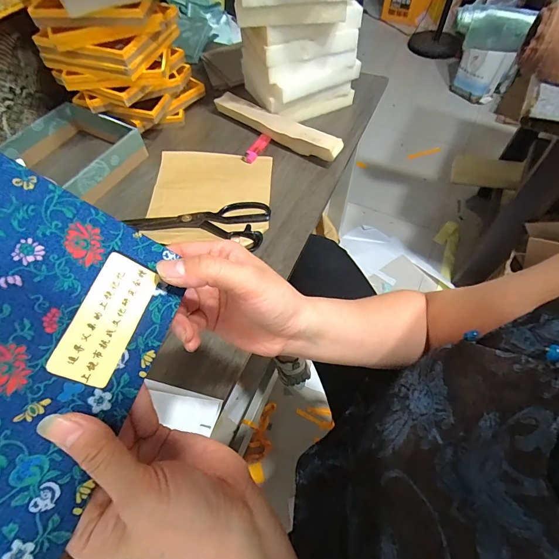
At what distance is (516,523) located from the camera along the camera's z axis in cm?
16.9

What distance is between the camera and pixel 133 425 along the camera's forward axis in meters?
0.210

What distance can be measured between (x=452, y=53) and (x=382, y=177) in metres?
1.090

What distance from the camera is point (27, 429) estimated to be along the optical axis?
0.549 feet

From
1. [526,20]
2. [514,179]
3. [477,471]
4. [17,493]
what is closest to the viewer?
[17,493]

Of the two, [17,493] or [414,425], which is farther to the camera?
[414,425]

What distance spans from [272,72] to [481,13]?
23.17 inches

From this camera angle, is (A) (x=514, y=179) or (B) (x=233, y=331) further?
(A) (x=514, y=179)

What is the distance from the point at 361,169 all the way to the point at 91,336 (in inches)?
64.96

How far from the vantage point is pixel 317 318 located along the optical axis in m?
0.267

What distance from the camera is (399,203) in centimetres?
152.2

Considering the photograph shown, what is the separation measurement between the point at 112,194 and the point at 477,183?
132.7 centimetres

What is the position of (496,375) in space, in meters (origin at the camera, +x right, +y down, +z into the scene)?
(0.145, 0.064, 0.222)

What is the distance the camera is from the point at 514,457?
17.8cm

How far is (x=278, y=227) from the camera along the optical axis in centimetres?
54.5

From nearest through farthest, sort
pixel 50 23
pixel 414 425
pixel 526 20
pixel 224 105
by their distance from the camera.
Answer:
pixel 414 425, pixel 50 23, pixel 224 105, pixel 526 20

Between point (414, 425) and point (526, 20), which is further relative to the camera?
point (526, 20)

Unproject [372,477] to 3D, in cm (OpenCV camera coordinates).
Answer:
(7.9, 16.8, 28.3)

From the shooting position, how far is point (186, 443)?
0.223 meters

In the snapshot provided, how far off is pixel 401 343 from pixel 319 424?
799 mm

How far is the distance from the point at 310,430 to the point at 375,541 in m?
0.877

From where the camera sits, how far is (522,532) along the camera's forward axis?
0.165 metres

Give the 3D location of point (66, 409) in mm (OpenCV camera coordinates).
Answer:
(-114, 69, 178)
